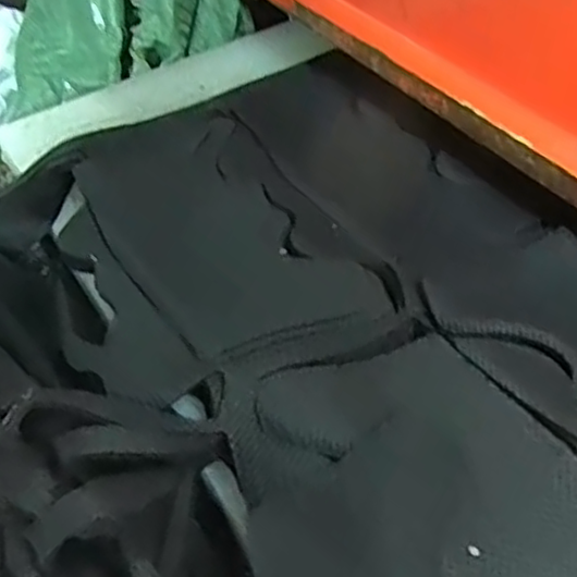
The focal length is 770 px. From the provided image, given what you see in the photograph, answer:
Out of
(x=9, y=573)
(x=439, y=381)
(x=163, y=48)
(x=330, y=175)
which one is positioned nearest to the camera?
(x=9, y=573)

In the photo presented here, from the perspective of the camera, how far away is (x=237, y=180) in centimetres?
60.9

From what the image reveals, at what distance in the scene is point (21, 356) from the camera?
64.1 centimetres

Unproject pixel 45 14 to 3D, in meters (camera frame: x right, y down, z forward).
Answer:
(-0.254, -0.285, 0.773)

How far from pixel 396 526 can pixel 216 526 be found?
109 millimetres

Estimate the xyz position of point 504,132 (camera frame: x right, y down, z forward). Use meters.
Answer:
(0.151, -0.109, 0.529)

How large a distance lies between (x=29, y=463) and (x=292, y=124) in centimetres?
35.0

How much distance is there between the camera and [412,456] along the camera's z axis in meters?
0.432

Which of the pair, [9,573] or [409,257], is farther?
[409,257]

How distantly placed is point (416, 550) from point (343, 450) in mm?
64

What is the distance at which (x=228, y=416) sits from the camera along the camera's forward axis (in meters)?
0.454

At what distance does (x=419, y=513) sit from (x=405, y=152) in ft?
0.964

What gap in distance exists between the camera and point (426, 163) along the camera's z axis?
0.591 m

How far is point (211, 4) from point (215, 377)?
18.10 inches

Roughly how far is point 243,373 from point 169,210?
177 mm

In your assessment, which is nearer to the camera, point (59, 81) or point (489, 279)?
point (489, 279)

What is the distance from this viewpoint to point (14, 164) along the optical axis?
0.714m

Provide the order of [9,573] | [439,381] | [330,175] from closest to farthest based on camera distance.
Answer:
[9,573] → [439,381] → [330,175]

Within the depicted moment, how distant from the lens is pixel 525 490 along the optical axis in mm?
416

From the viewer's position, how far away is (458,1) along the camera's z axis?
0.539 meters

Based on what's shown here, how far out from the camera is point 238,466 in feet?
1.415

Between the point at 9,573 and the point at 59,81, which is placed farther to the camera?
the point at 59,81

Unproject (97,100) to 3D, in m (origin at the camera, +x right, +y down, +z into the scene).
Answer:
(-0.180, -0.177, 0.707)
